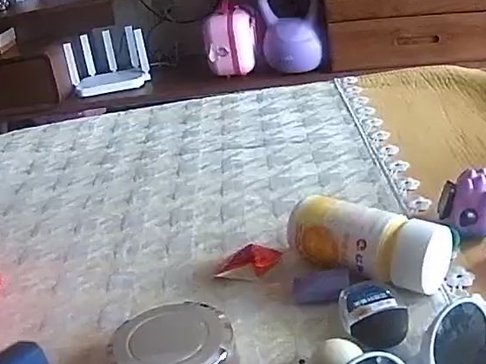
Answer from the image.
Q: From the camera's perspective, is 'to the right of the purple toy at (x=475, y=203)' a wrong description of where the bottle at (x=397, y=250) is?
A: Yes
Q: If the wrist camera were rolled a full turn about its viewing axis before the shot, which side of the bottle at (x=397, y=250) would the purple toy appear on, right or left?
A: Right
